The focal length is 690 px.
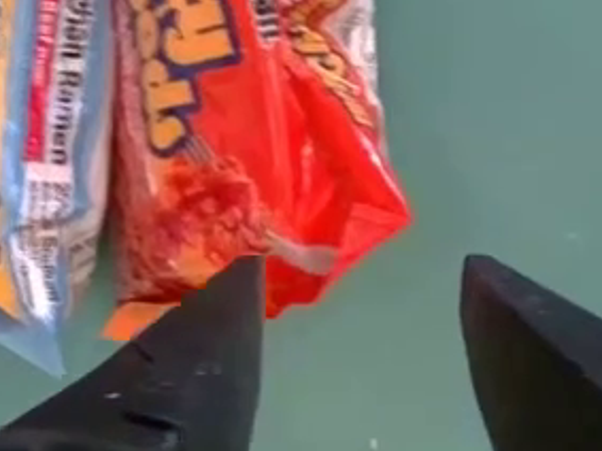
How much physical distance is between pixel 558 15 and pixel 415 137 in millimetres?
49

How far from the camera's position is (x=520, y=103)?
0.597 ft

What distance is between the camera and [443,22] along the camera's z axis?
19.1 centimetres

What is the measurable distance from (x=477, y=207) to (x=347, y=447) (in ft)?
0.26

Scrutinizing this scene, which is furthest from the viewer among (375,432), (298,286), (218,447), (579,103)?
(375,432)

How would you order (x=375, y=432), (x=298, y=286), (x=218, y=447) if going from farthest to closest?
(x=375, y=432), (x=298, y=286), (x=218, y=447)

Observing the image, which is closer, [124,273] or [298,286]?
[298,286]

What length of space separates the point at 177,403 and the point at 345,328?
0.14 m

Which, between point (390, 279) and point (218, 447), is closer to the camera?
point (218, 447)

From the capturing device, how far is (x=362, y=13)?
0.575 ft

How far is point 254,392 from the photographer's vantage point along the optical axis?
9.7 centimetres

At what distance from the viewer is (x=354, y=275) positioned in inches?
8.05

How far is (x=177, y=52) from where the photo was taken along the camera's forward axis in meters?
0.16

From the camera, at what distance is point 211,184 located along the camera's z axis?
16.4 cm

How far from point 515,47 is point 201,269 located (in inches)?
3.98

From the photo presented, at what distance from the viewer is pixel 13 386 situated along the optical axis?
26.6cm

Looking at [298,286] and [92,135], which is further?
[92,135]

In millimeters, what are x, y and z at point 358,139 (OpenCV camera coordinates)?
(12, -19, 149)

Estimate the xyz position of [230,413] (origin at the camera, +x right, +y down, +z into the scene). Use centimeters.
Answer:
(-0.8, 2.2, 8.2)

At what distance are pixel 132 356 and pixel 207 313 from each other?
0.041 ft

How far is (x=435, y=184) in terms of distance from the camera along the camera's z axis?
193 mm

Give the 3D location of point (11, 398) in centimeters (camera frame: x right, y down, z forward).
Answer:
(-10.8, 6.5, 26.6)

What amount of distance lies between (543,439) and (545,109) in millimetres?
119
